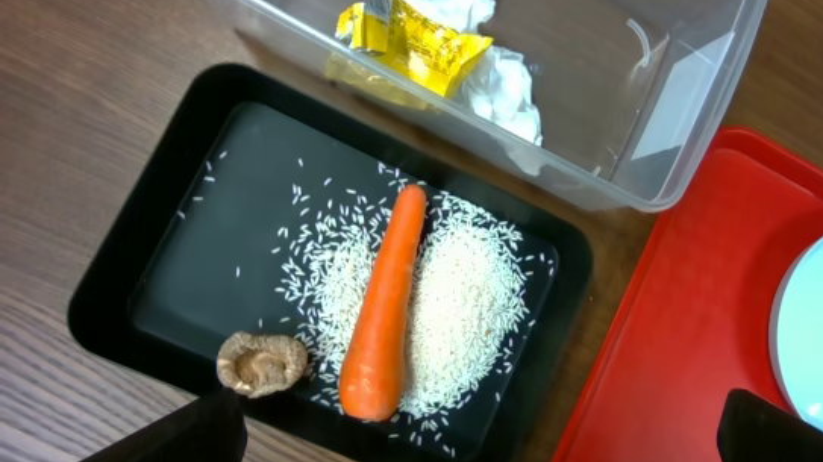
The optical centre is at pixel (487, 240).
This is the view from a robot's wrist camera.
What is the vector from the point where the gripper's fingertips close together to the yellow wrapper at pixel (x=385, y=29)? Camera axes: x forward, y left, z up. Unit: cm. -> 17.1, 5.3, 14.9
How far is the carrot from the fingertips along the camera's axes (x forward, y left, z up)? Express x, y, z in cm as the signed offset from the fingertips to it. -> 19.7, 6.6, -4.5
